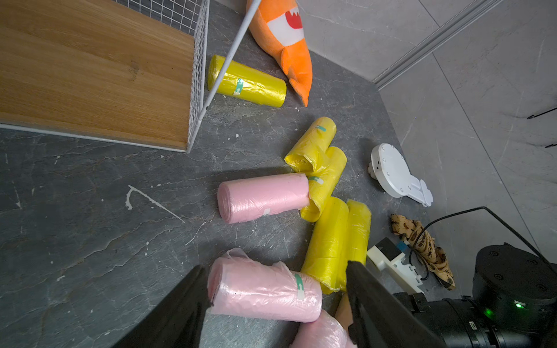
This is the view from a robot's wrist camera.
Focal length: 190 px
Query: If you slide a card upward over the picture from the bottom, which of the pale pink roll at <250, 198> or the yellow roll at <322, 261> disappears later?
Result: the pale pink roll
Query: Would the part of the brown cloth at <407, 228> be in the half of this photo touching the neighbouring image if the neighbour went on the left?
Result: no
